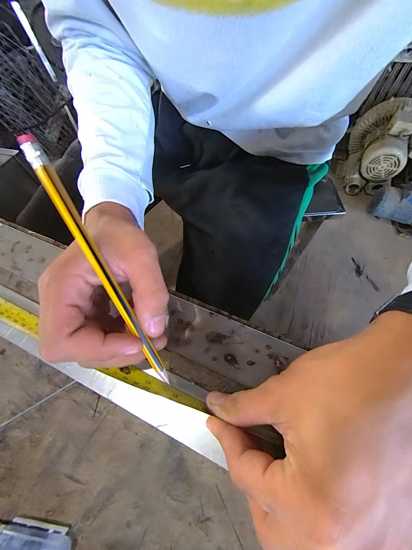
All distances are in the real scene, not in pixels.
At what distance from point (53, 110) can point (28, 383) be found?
7.244 ft

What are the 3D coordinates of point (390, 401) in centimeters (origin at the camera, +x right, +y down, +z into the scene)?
(8.2, 5.6, 9.5)

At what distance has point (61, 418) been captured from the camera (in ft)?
0.572

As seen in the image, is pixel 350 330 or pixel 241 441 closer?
pixel 241 441

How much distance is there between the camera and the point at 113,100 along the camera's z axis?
0.229 metres

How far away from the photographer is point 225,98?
0.249 metres

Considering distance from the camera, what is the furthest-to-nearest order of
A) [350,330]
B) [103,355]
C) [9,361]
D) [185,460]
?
[350,330], [9,361], [185,460], [103,355]

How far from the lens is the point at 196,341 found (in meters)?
0.195

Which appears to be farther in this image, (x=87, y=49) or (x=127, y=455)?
(x=87, y=49)

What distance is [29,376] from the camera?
19.0 cm

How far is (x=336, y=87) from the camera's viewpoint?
19.7 centimetres

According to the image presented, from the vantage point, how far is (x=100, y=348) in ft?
0.415

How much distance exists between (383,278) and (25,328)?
129.7 cm

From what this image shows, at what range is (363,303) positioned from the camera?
94.8 cm

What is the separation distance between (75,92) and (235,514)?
0.414 metres

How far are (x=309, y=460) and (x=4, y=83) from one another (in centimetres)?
234.6

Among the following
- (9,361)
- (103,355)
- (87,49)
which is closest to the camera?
(103,355)

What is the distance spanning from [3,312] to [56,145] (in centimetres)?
203.6

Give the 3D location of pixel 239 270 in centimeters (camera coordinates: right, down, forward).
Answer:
(5.3, -0.8, 33.9)

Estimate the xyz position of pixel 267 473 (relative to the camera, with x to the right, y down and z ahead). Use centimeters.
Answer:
(3.1, 9.8, 10.7)

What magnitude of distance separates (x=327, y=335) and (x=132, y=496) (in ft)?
3.152

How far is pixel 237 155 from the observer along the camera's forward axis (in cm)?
35.0

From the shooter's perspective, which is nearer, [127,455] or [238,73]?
[127,455]
